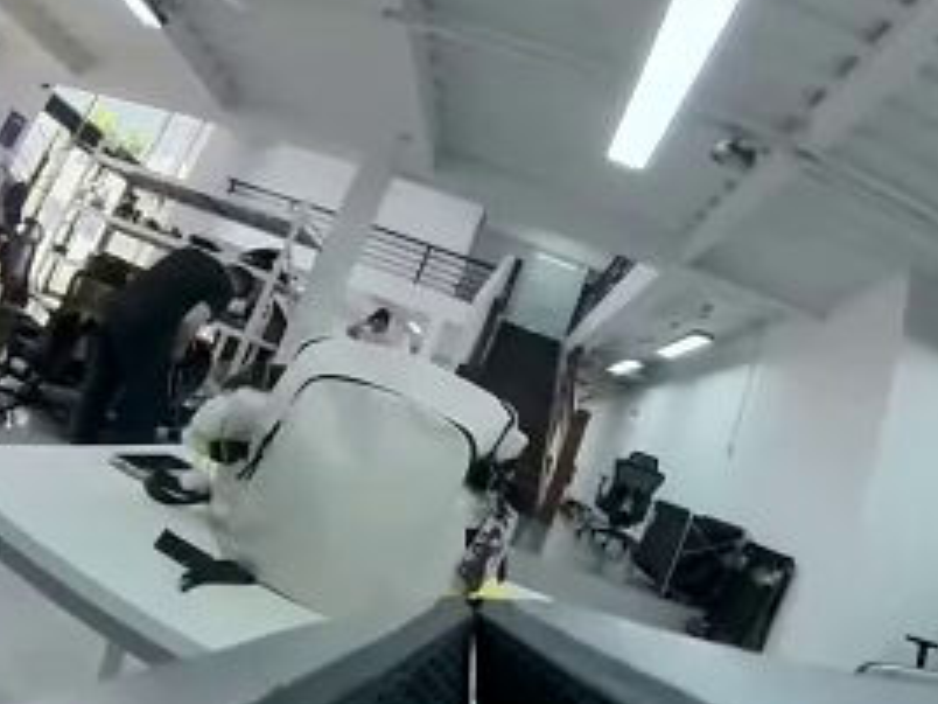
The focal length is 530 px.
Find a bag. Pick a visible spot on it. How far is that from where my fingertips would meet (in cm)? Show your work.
Where the fingertips would meet: pixel (506, 591), depth ≈ 11.0 cm
Bag: pixel (348, 509), depth ≈ 57.1 cm
Forward = object depth - fingertip depth = 57.1 - 11.0 = 46.1 cm
Right of the fingertips ≈ -14.5 cm
Down from the fingertips ≈ 12.8 cm
Distance = √(forward² + right² + down²) = √(46.1² + (-14.5)² + 12.8²) = 50.0 cm
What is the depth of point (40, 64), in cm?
371.9
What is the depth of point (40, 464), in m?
0.56
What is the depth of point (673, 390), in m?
5.38
